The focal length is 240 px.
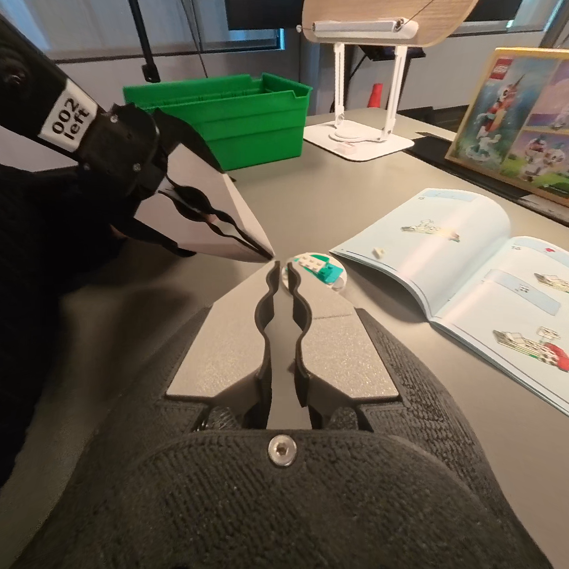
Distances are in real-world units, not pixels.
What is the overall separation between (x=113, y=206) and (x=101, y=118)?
6.4cm

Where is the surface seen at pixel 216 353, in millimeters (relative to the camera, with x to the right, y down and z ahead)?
(-22, 22, 77)

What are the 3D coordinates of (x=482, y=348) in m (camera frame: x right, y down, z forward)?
(0.149, 0.048, 0.180)

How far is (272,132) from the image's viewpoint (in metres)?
0.400

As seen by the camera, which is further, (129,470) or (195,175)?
(195,175)

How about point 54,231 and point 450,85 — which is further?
point 450,85

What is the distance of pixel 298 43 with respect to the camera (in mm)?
2249

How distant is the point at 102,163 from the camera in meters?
0.171

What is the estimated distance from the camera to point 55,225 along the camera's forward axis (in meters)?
0.223

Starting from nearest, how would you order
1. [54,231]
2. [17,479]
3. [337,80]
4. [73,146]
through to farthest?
[17,479] → [73,146] → [54,231] → [337,80]

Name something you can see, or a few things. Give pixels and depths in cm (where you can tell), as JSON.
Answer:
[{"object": "open instruction booklet", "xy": [446, 261], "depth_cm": 21.9}, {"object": "green bin", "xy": [228, 117], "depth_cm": 35.6}, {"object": "white stand", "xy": [360, 135], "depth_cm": 50.2}, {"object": "small build", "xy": [314, 270]}]

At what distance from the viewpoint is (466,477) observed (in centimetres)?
4.9

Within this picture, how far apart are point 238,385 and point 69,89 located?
20.2 centimetres

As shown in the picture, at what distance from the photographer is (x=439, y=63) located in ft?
9.288

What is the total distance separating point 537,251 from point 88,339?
1.402ft

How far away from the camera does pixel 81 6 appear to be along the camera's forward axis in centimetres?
170.6

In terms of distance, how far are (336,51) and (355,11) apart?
0.233 feet

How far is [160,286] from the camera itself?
0.778 feet
